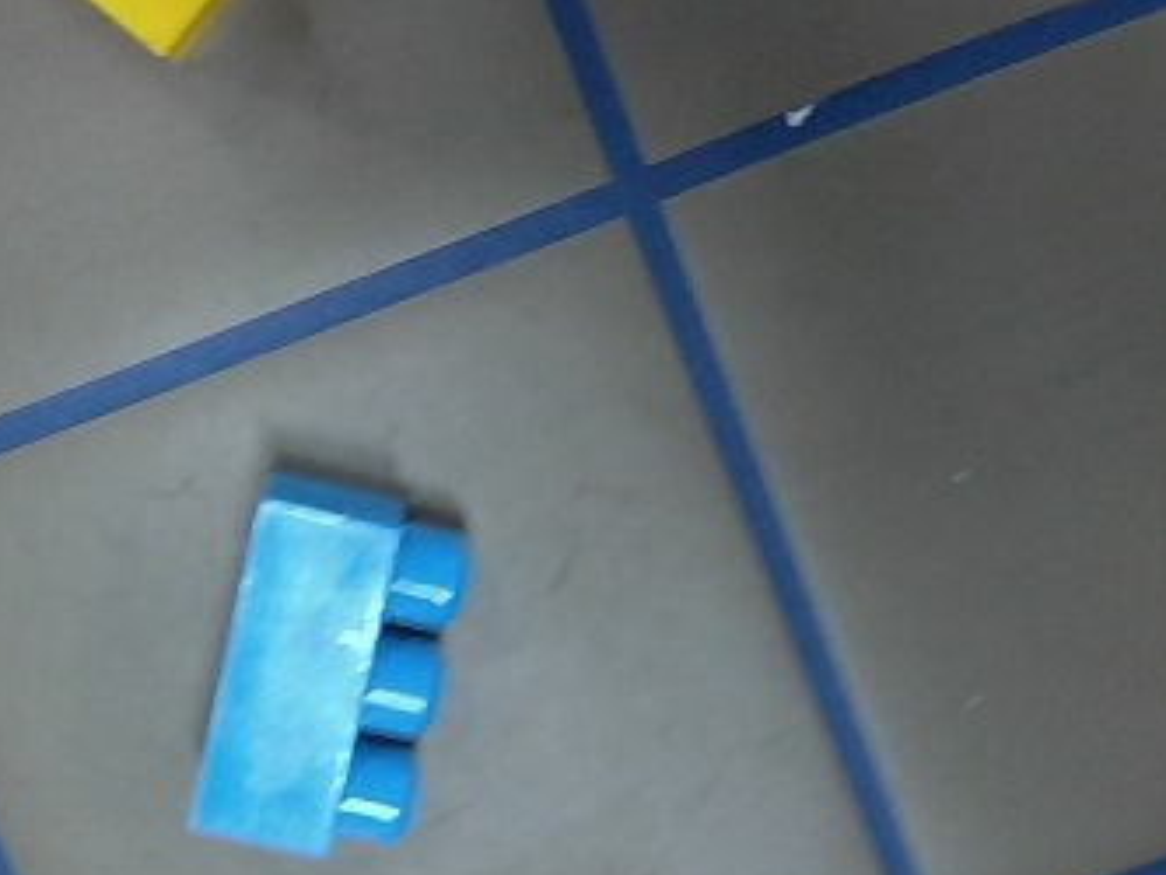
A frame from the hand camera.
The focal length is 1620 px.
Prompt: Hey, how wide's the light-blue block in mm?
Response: ~56 mm

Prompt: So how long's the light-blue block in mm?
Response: ~97 mm

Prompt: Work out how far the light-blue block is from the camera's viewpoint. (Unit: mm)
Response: ~424 mm

